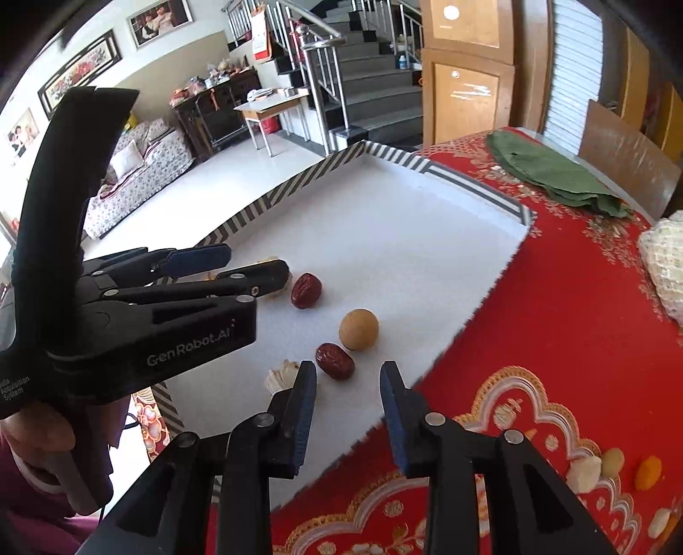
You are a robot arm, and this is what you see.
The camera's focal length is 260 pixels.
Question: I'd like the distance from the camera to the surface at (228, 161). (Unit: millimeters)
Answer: 2222

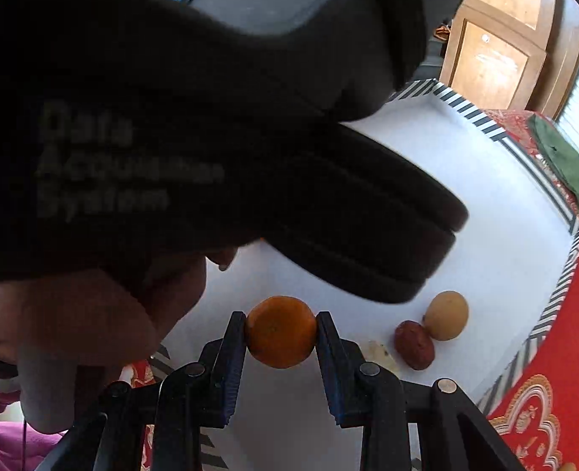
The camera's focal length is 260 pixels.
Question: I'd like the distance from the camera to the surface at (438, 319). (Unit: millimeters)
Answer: 114

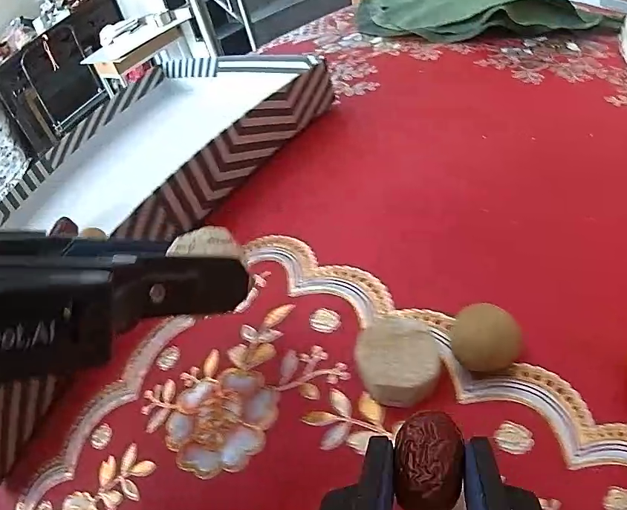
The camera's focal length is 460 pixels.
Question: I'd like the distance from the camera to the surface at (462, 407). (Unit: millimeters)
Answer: 146

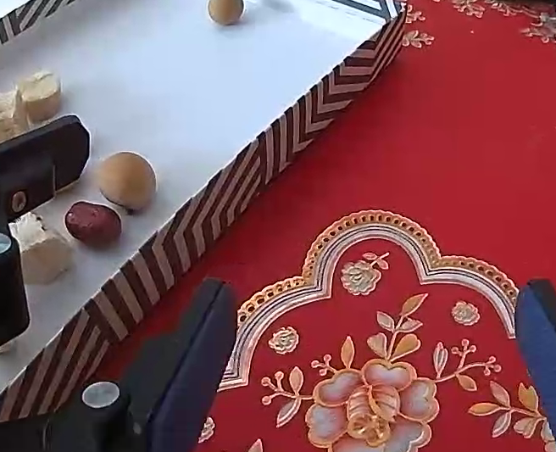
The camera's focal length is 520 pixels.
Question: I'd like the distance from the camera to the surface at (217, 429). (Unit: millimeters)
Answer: 186

